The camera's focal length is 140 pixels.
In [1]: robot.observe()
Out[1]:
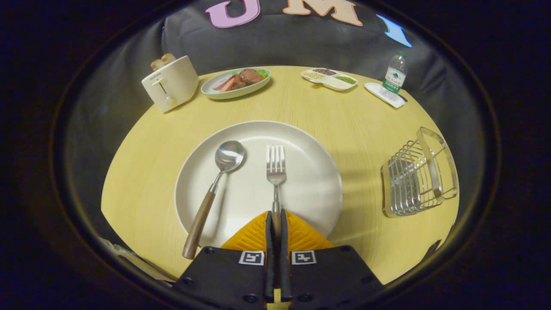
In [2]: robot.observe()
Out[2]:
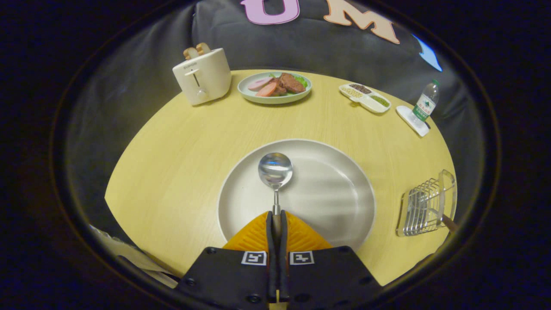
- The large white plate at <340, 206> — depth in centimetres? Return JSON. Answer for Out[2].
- {"estimate_cm": 17.5}
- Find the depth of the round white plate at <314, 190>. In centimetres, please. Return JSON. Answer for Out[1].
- {"estimate_cm": 17.3}
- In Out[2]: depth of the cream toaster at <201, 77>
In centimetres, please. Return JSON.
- {"estimate_cm": 26.6}
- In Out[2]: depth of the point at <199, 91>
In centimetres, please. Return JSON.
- {"estimate_cm": 29.8}
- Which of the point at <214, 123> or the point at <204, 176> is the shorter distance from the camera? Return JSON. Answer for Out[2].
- {"estimate": "point at <204, 176>"}
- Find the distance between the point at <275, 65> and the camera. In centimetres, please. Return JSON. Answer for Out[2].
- {"estimate_cm": 55.2}
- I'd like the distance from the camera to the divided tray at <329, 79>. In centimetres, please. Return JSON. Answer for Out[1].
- {"estimate_cm": 34.2}
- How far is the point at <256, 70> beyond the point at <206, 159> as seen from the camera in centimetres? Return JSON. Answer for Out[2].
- {"estimate_cm": 28.1}
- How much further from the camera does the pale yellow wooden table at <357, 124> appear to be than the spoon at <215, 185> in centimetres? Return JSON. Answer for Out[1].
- {"estimate_cm": 8.6}
